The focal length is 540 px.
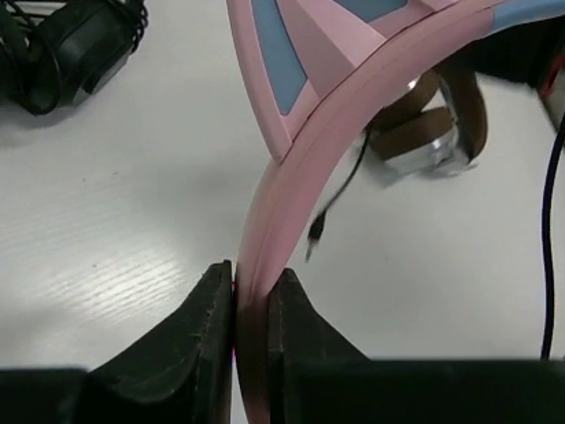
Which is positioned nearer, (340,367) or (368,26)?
(340,367)

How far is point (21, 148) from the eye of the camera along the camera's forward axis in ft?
1.220

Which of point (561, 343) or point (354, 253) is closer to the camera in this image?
point (354, 253)

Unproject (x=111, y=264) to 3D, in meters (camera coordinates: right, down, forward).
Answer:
(-0.122, 0.037, 0.383)

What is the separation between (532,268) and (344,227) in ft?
0.918

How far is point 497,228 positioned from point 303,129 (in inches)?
22.16

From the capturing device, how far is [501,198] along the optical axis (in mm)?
645

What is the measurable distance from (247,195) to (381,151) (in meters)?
0.151

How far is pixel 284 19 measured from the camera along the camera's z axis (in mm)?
115

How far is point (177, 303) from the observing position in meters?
0.400

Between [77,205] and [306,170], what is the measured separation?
30.3 cm

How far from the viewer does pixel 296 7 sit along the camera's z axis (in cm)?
11.4

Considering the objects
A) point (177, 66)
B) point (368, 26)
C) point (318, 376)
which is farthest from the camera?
point (177, 66)

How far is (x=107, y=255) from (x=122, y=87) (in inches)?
5.42

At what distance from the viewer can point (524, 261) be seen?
2.077 feet

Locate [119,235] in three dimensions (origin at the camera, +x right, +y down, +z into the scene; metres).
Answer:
(-0.119, 0.017, 0.392)

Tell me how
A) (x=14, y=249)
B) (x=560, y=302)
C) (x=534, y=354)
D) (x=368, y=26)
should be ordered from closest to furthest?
(x=368, y=26), (x=14, y=249), (x=534, y=354), (x=560, y=302)

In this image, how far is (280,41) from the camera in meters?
0.115

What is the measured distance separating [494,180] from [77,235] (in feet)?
1.591

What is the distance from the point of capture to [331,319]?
46.7cm

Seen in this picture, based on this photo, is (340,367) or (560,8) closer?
(340,367)

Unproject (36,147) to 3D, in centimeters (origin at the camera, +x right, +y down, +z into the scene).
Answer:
(-17.5, -4.6, 37.8)

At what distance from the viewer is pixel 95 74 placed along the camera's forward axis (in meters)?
0.361
